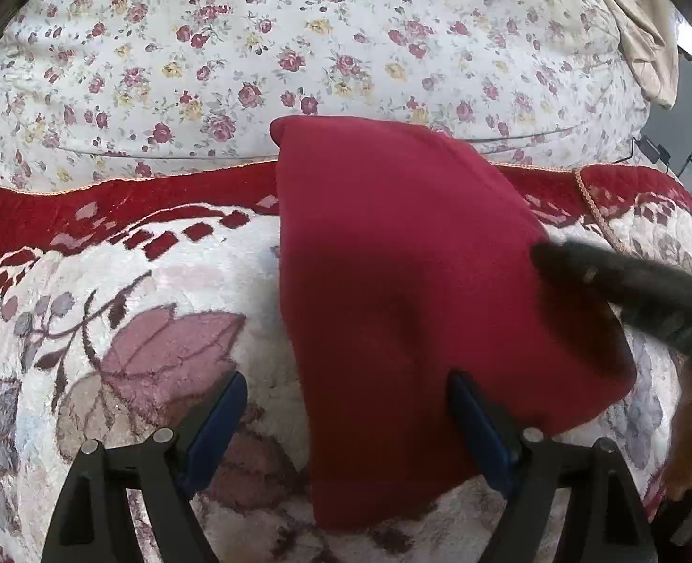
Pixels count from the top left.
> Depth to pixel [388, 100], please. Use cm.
29.0cm.
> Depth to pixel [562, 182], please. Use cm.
35.5cm.
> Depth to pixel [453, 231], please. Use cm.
15.0cm.
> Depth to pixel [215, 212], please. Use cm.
22.4cm.
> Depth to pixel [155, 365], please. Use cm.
12.9cm.
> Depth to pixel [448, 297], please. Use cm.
12.9cm.
